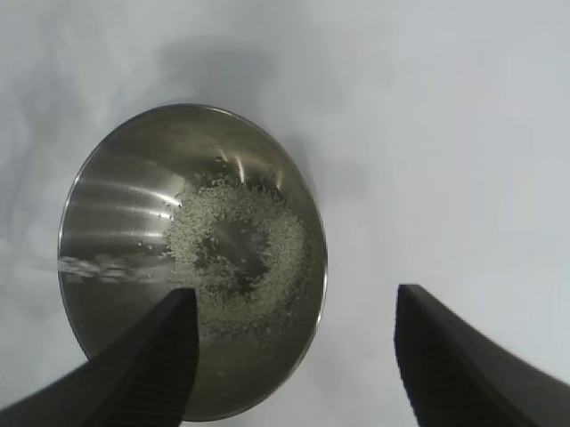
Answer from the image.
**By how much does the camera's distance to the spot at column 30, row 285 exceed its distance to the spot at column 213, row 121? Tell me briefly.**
It's 4.7 in farther away.

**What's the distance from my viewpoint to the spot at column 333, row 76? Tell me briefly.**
I'd estimate 14.4 in.

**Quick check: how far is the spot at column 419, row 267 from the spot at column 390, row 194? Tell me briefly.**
I get 2.3 in.

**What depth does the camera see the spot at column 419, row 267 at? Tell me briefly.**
It's about 13.2 in away.

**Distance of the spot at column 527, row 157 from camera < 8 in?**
No.

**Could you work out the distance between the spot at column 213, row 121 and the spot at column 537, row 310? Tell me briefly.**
10.1 in or so.

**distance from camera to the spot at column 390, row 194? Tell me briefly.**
13.6 in or so.

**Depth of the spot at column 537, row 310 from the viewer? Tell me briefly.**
Somewhere near 12.3 in.

